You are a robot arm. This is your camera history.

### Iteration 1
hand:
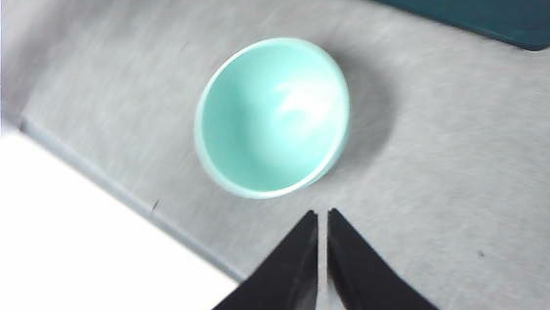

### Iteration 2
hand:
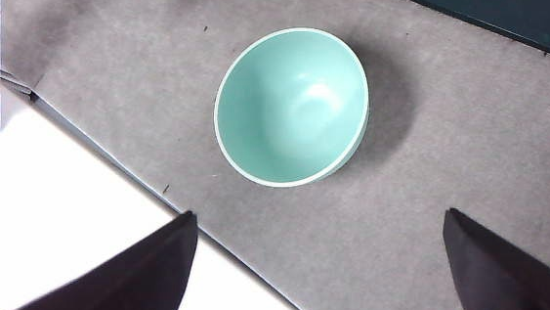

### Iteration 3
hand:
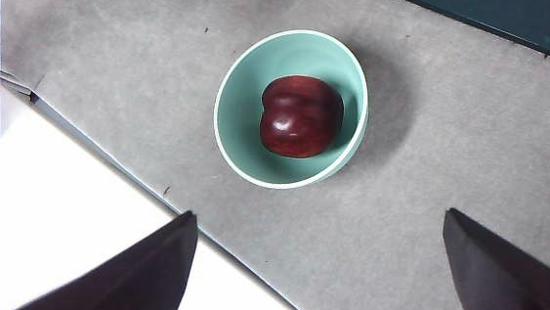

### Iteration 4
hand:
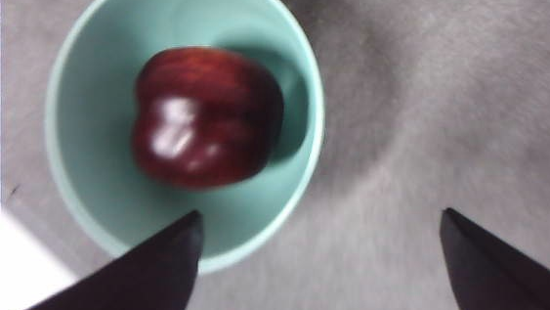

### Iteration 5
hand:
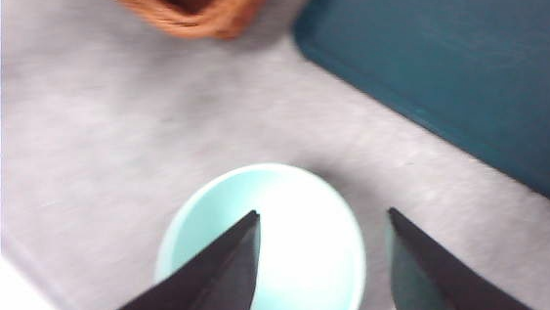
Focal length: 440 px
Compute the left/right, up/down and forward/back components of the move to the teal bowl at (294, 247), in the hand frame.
left 0.019 m, then down 0.122 m, then forward 0.149 m

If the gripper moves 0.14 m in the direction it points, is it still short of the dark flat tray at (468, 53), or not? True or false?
true

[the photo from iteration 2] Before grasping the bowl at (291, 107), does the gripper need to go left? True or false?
true

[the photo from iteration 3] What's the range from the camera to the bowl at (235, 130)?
0.347 m

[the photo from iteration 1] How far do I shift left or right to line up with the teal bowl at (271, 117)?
left 0.042 m

